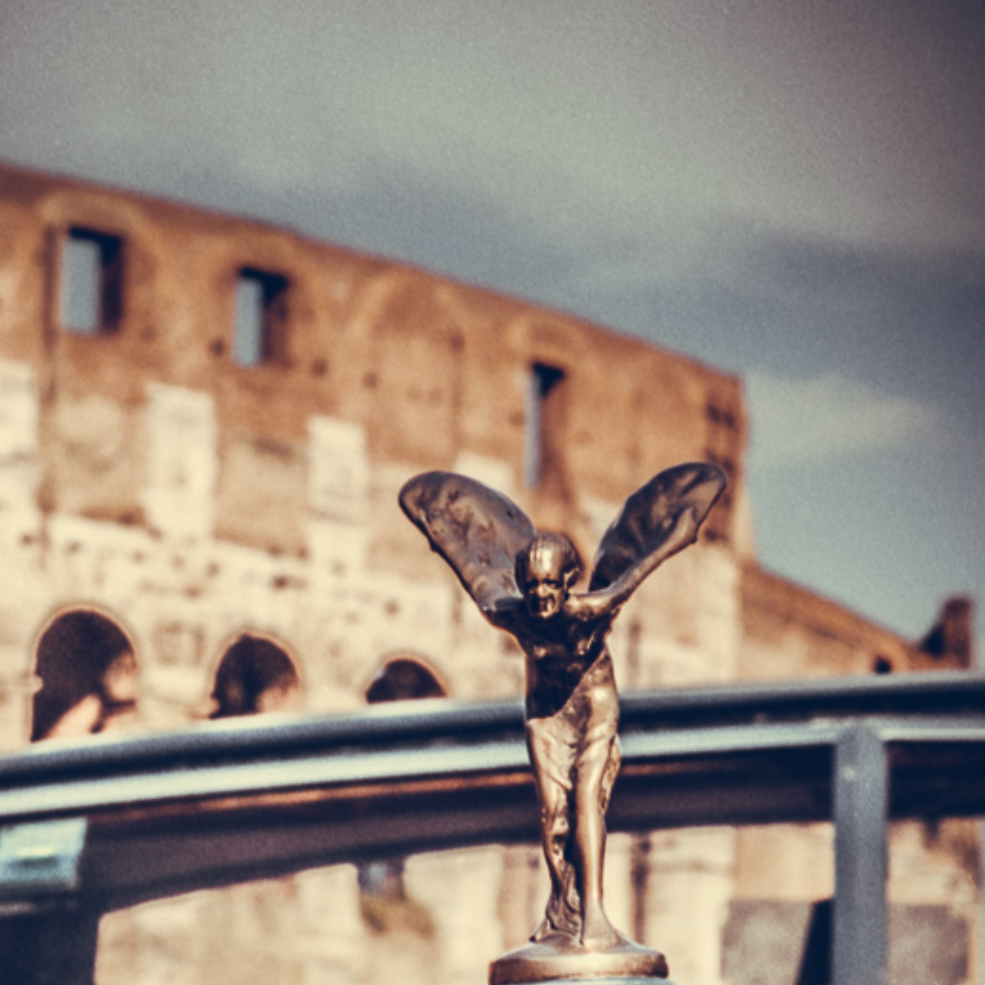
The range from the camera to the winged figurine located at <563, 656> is 81.0 cm.
